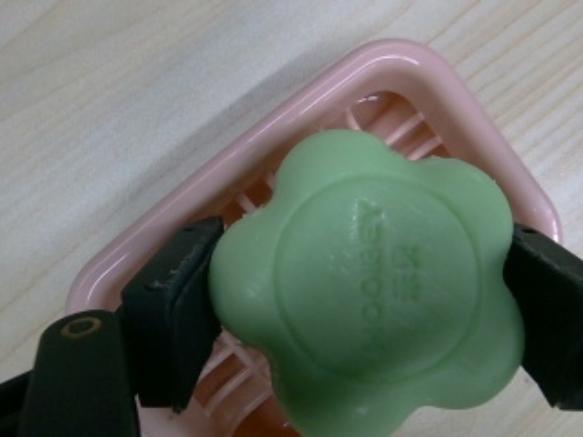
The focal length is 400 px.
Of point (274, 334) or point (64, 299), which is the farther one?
point (64, 299)

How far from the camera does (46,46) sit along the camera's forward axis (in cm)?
12.9

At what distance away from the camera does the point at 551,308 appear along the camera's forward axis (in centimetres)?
7.0

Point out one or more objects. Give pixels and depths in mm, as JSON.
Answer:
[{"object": "pink slatted soap dish", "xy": [206, 204], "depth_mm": 106}, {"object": "green flower-shaped soap bar", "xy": [370, 283], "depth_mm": 73}]

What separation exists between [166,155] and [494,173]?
10.1 centimetres

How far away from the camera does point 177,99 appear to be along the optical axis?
13.1cm

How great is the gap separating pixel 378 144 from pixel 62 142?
10.4cm

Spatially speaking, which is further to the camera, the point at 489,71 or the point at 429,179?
the point at 489,71

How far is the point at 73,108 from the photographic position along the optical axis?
13.0 cm

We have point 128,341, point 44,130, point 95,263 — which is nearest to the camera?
point 128,341

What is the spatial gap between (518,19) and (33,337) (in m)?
0.198

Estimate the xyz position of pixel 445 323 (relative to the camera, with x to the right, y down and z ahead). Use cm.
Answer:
(2.9, 2.0, 7.3)

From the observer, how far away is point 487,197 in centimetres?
7.7

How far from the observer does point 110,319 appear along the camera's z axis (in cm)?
6.8

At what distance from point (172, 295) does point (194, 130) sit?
77 mm

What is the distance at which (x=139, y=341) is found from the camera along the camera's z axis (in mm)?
69

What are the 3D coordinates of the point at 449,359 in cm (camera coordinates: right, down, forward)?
(3.0, 2.7, 7.3)

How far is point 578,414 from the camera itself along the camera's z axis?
13.6cm
